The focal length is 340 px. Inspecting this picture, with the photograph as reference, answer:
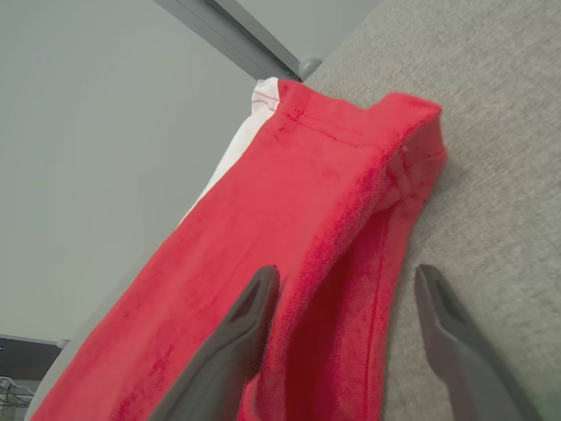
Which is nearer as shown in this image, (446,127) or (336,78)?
(446,127)

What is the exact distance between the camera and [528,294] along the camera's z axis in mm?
68

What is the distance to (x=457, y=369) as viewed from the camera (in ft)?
0.208

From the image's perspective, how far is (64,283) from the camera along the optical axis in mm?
862

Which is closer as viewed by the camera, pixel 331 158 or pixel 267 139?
pixel 331 158

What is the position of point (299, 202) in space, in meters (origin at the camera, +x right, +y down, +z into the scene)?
(0.008, -0.003, 0.145)

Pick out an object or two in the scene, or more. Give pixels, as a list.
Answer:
- red cloth (314,194)

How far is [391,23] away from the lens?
18.0 cm

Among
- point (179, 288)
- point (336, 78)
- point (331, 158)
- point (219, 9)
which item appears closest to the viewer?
point (331, 158)

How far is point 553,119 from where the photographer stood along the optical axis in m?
0.082

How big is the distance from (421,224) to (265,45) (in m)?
0.481

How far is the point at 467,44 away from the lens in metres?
0.123

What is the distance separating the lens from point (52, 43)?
19.53 inches

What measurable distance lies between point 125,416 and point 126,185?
1.906 feet

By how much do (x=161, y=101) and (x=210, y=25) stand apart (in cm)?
13.5

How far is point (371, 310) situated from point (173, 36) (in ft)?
1.657

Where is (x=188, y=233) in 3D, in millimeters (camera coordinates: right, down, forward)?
(-48, 13, 193)

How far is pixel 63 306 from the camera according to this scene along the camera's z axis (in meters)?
0.930
